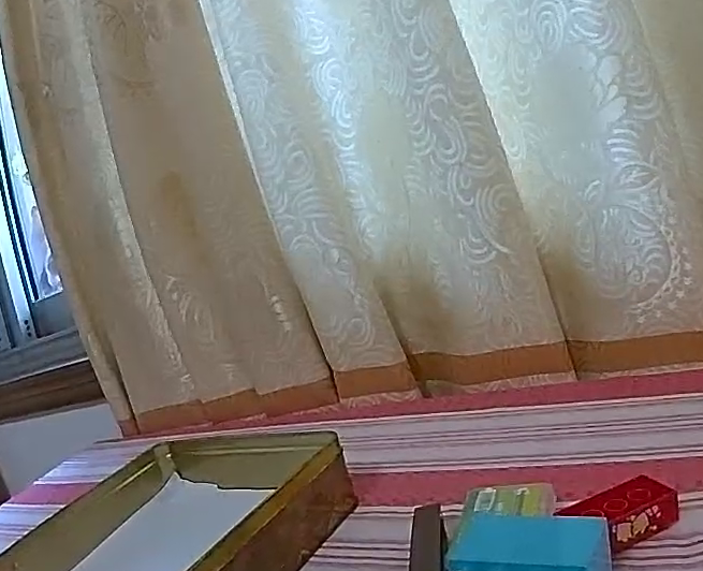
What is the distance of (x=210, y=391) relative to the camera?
0.764 meters

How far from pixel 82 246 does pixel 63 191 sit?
0.075 metres

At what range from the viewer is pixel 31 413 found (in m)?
0.996

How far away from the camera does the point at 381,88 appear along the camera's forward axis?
0.610m

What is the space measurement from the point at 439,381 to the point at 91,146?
18.96 inches

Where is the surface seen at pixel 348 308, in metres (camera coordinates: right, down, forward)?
(-0.003, 0.023, 0.661)

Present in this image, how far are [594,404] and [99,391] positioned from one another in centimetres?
69.9

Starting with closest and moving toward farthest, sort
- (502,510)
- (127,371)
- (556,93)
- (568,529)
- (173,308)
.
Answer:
(568,529) → (502,510) → (556,93) → (173,308) → (127,371)

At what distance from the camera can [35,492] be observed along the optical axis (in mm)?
705

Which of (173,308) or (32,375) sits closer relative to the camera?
(173,308)

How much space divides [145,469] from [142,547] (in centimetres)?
9.2

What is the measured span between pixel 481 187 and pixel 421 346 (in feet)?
0.587

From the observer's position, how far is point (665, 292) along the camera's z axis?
1.767 feet

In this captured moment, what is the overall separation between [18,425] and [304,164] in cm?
73.5

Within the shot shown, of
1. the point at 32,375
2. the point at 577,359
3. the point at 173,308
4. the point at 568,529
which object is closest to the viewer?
the point at 568,529

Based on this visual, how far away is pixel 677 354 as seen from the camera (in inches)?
21.62

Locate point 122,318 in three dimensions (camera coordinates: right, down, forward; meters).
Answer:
(-0.282, 0.030, 0.780)

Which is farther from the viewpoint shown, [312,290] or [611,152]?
[312,290]

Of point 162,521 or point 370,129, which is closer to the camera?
point 162,521

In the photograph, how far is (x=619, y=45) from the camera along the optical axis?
49.6 centimetres

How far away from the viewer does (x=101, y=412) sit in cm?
92.4

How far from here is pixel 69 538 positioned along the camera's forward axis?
45.2 cm

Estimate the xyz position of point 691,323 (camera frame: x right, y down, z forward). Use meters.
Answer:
(0.303, 0.025, 0.538)
